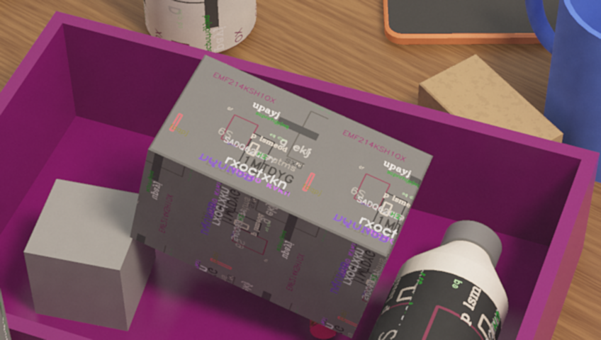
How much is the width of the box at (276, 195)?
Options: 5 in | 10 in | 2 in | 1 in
5 in
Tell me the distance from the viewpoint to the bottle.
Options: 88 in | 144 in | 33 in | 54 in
33 in
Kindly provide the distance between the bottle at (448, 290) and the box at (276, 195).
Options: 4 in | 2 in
4 in
